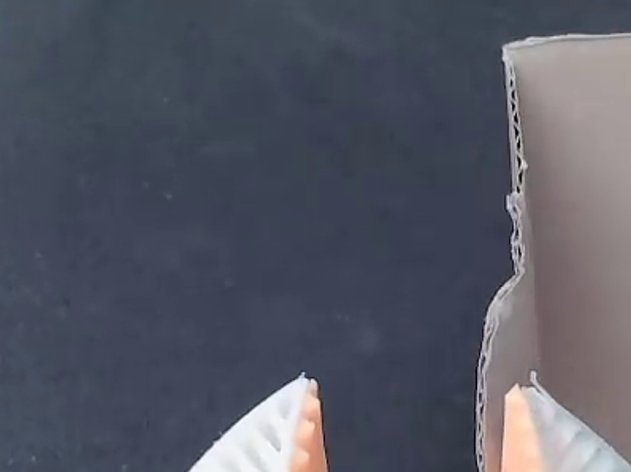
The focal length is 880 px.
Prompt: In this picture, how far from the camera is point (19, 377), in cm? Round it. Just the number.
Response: 31

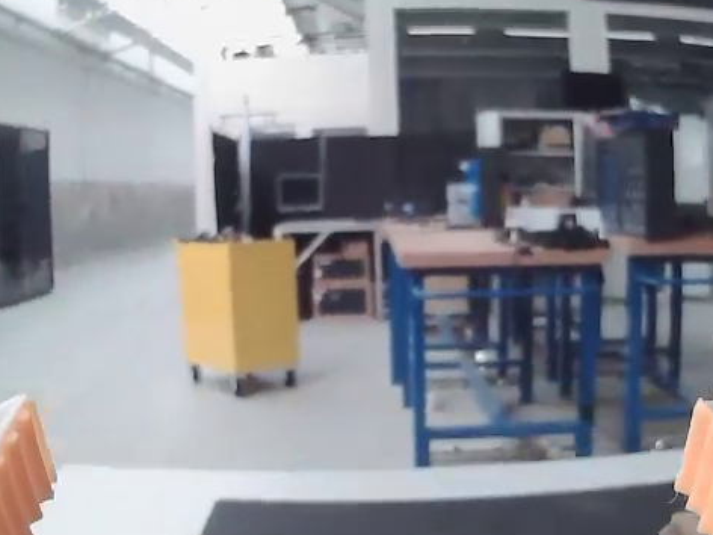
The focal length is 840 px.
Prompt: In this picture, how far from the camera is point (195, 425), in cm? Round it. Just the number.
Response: 459

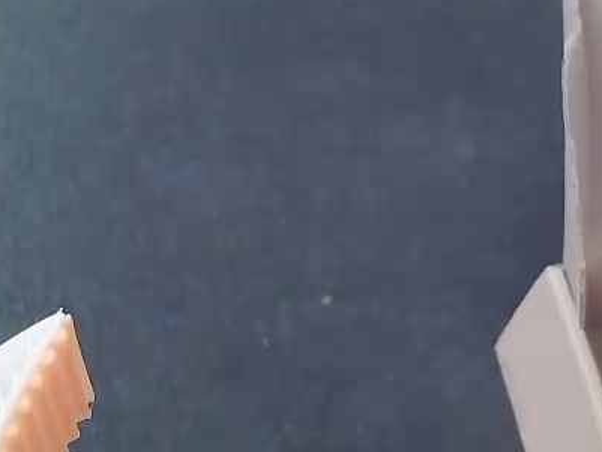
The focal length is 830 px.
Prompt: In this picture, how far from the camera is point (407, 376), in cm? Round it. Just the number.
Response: 38

